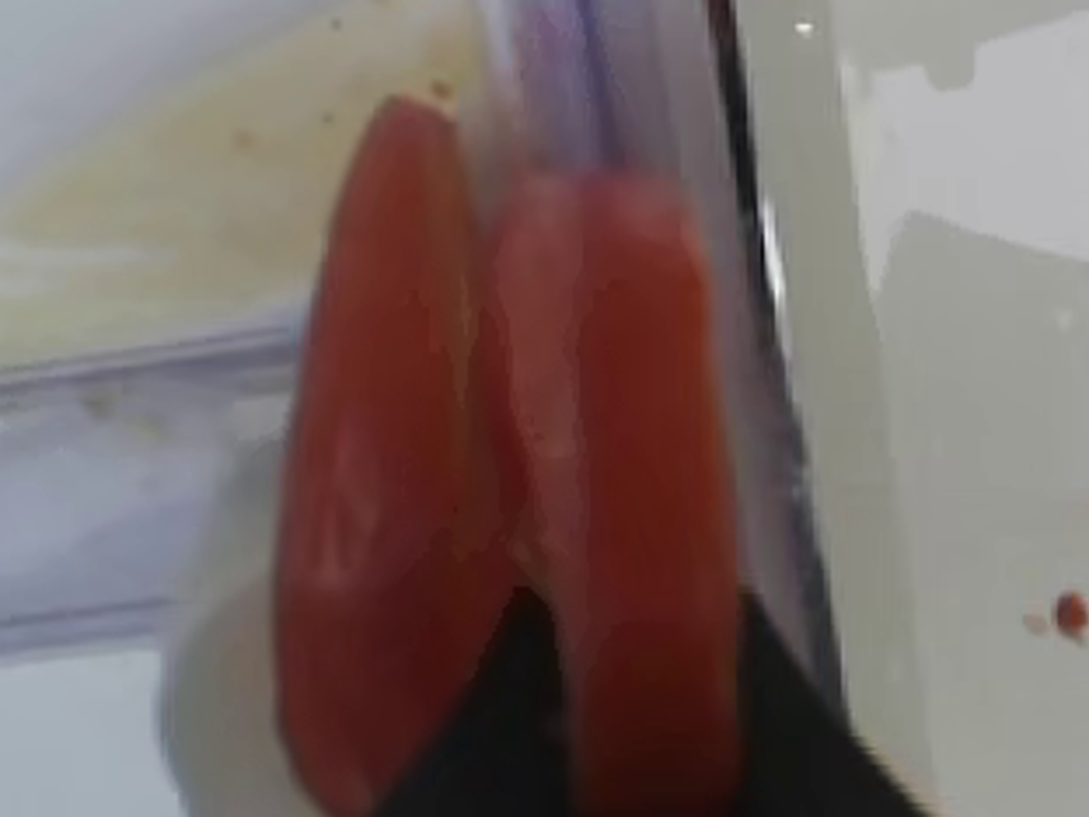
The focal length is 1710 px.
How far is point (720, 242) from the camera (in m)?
0.169
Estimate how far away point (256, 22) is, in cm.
16.2
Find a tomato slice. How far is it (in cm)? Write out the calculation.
Location: (396, 577)
Opposite edges: (287, 464), (490, 464)
Apparent size = 490 - 287 = 203 px
True size ≈ 1.5 cm
Distance from the camera = focal length × true size / apparent size = 1710 × 1.5 / 203 = 12.6 cm
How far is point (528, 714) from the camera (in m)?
0.097
